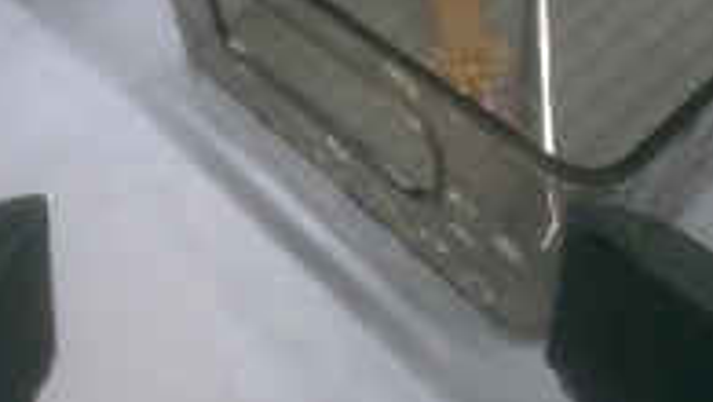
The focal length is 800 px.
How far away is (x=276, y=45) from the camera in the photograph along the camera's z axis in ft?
0.78

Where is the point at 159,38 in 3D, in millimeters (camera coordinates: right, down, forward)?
(-70, -58, 275)

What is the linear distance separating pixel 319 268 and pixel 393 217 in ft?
0.08

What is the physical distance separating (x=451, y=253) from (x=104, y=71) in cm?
14.0

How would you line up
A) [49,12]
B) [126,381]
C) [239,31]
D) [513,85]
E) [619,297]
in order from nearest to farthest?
[619,297] < [126,381] < [239,31] < [513,85] < [49,12]

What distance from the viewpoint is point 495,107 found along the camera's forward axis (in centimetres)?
24.9

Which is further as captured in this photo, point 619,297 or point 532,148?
point 532,148

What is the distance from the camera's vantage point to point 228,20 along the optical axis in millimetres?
229

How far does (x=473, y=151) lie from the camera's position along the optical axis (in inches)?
6.42

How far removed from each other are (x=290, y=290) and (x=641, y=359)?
14.1 cm

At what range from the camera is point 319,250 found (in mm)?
226

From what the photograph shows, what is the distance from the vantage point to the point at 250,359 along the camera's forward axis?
0.685 ft

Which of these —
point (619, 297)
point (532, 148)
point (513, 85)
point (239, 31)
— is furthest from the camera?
point (513, 85)

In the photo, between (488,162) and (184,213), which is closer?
(488,162)

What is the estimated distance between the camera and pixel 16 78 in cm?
26.6

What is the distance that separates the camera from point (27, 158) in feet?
0.81

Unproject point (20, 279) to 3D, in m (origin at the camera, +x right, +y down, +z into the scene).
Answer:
(-0.035, 0.008, 0.079)

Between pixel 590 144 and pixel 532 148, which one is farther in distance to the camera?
pixel 590 144

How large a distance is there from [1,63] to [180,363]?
0.14 metres

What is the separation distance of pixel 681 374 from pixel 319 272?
0.482 feet

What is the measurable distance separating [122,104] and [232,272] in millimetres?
77

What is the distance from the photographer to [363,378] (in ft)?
0.68

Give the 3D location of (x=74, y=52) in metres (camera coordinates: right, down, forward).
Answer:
(-0.100, -0.053, 0.272)
